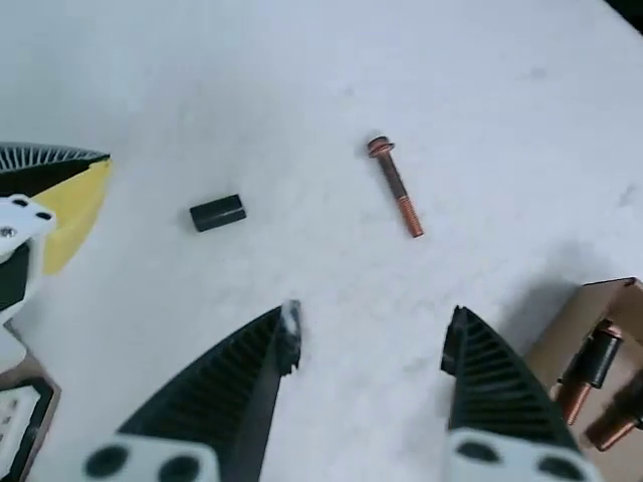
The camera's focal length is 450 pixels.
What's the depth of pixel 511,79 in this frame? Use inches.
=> Approx. 13.8 inches.
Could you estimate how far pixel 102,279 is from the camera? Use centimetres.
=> Approx. 28.5 centimetres.
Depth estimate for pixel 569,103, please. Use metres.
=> Approx. 0.353 metres.
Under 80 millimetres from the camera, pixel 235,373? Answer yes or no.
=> No.
